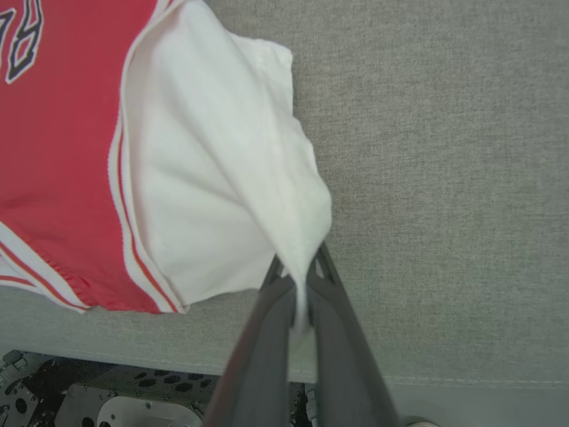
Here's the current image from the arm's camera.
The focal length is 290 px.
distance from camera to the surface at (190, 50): 112 mm
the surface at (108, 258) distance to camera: 146 mm
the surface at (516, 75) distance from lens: 132 mm
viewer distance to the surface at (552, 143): 130 mm
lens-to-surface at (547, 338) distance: 136 mm
